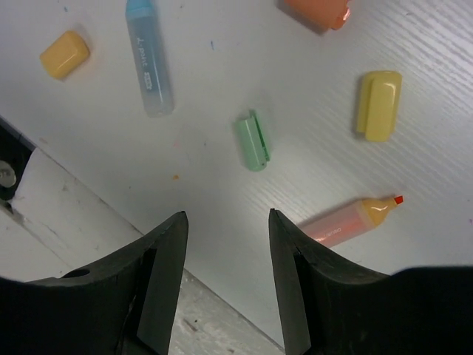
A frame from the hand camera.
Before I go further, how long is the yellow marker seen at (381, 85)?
about 1.8 inches
